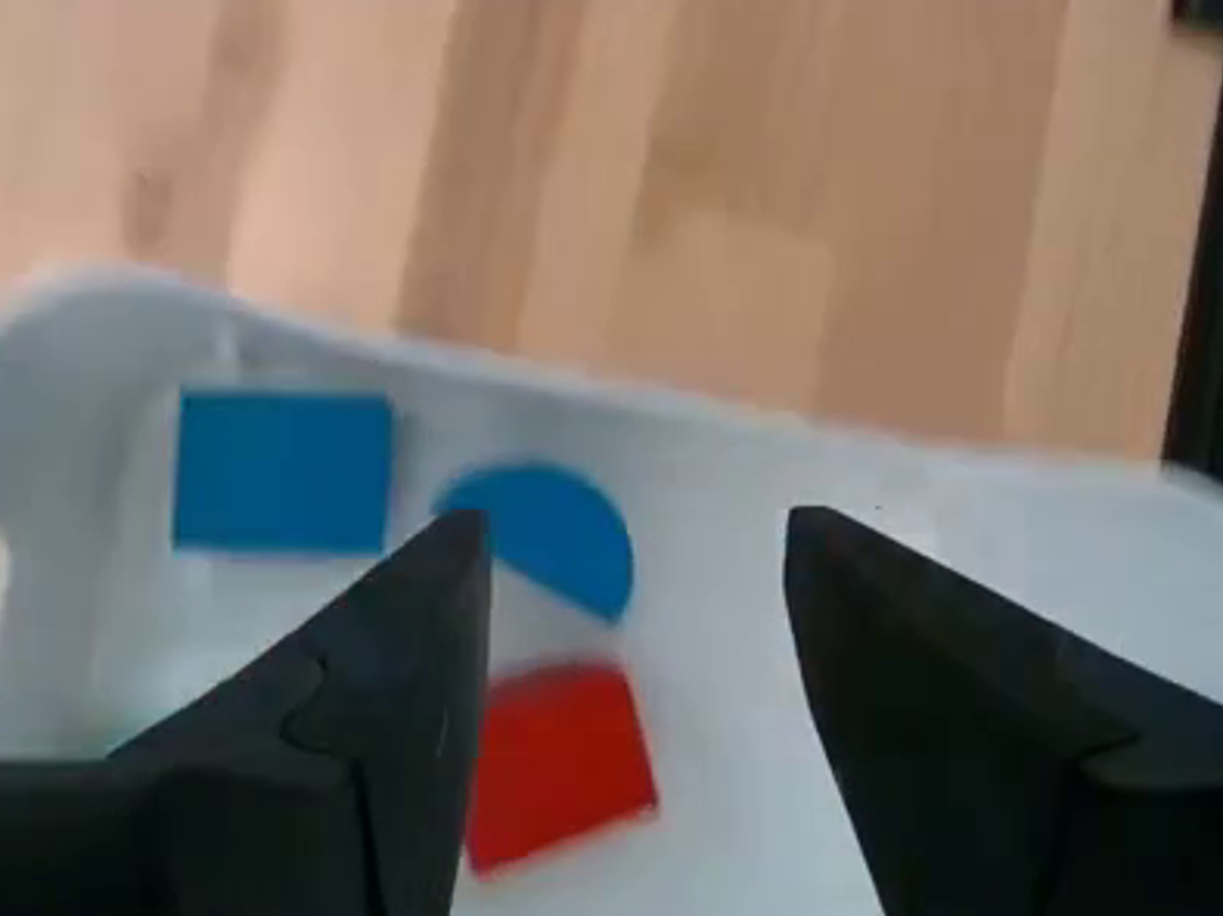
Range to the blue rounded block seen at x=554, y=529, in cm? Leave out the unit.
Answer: 21.8
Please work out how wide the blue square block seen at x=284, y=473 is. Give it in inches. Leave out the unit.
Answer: 1.6
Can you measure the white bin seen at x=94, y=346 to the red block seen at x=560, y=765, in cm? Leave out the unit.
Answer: 11.9
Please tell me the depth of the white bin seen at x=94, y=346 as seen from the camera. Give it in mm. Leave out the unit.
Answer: 153
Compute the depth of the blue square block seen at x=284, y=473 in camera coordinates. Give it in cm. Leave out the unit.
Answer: 18.9
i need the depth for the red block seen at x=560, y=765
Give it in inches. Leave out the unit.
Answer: 7.9
